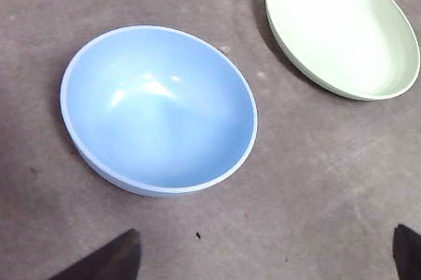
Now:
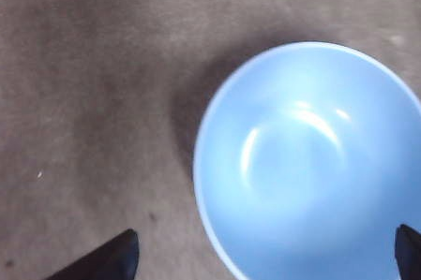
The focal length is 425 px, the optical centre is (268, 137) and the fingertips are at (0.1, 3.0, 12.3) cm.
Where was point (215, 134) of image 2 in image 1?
[76, 91]
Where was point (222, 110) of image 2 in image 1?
[81, 70]
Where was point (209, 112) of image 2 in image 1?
[67, 72]
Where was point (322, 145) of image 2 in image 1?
[166, 105]
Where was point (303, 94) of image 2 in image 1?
[145, 65]
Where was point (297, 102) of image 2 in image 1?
[143, 74]
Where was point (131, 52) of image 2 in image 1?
[11, 57]
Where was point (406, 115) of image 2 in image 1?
[226, 75]
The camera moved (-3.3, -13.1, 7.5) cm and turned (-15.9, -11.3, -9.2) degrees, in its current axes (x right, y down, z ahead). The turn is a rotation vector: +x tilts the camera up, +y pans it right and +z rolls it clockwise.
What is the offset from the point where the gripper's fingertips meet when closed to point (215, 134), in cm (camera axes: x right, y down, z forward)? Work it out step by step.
In image 1: (76, 91)
Lens distortion: small
Without the rotation = (76, 91) rotated by (15.9, 11.3, 9.2) degrees = (178, -53)
Shift in y = -53 − 134 = -187 px
Pixels from centre = -53 − 137 = -190 px
Depth = (focal length × move down − pixels from centre × move ahead) / shift = (425 × (-13.1) − (-190) × 7.5) / (-187) = (-5567.5 − (-1425)) / (-187) = -4142.5 / (-187) = 22.2 cm
Right of the camera = (x − centre x) × depth / focal length = (215 − 268) × 22.2 / 425 = -2.8 cm
Down from the camera = (y − centre y) × depth / focal length = (134 − 137) × 22.2 / 425 = -0.2 cm
Offset = (right, down, depth) − fingertips = (-2.8, -0.2, 22.2) − (0.1, 3.0, 12.3) = (-2.9, -3.2, 9.9) cm
Between the fingers? no
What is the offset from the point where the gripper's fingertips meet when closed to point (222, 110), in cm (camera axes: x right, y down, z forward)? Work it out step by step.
In image 1: (81, 70)
Lens distortion: small
Without the rotation = (81, 70) rotated by (15.9, 11.3, 9.2) degrees = (185, -75)
Shift in y = -75 − 110 = -185 px
Pixels from centre = -75 − 137 = -212 px
Depth = (focal length × move down − pixels from centre × move ahead) / shift = (425 × (-13.1) − (-212) × 7.5) / (-185) = (-5567.5 − (-1590)) / (-185) = -3977.5 / (-185) = 21.5 cm
Right of the camera = (x − centre x) × depth / focal length = (222 − 268) × 21.5 / 425 = -2.3 cm
Down from the camera = (y − centre y) × depth / focal length = (110 − 137) × 21.5 / 425 = -1.4 cm
Offset = (right, down, depth) − fingertips = (-2.3, -1.4, 21.5) − (0.1, 3.0, 12.3) = (-2.4, -4.4, 9.2) cm
Between the fingers? no
